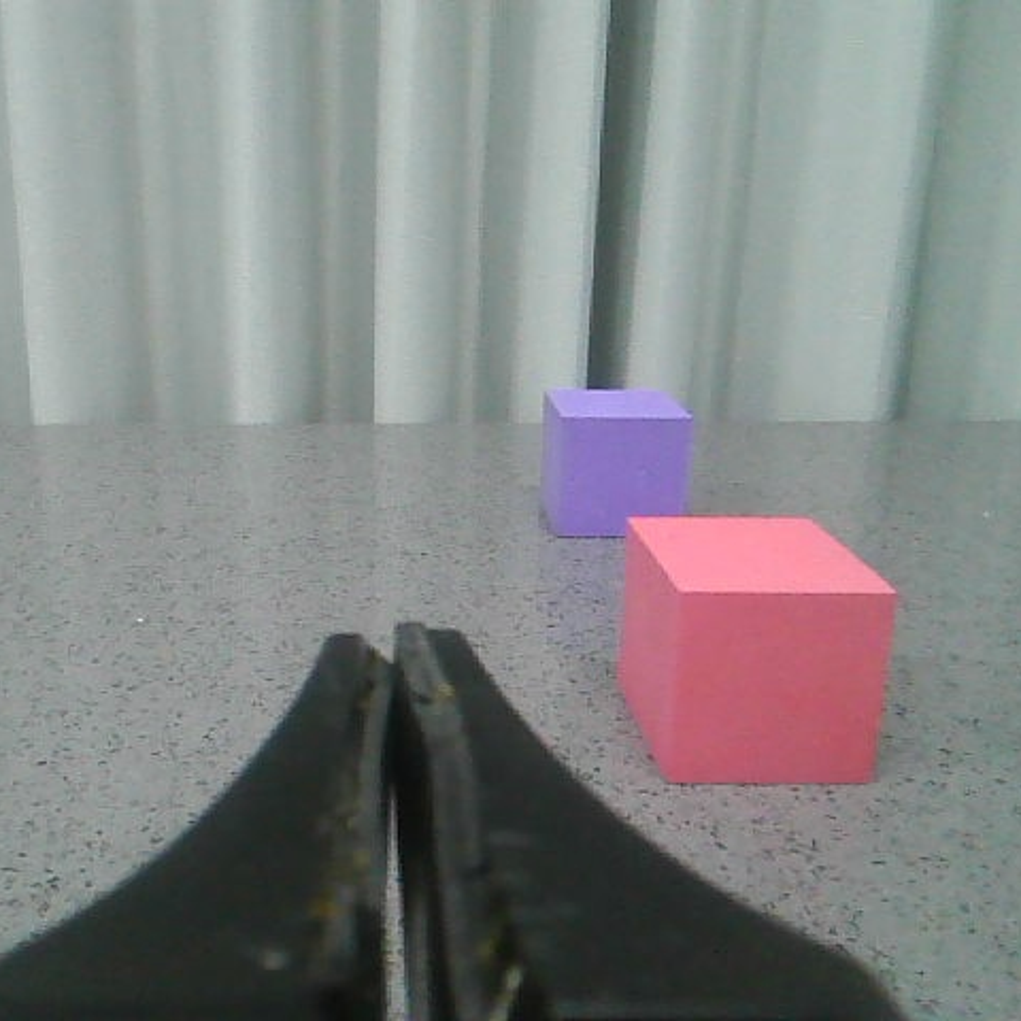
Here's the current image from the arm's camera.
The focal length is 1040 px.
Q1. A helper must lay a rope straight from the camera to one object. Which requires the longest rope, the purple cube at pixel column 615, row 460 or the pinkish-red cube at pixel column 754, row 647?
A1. the purple cube

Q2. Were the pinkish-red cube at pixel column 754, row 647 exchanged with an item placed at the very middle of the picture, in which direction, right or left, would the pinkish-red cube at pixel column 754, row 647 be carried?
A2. left

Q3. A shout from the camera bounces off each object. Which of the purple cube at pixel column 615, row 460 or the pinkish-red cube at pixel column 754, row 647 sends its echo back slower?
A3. the purple cube

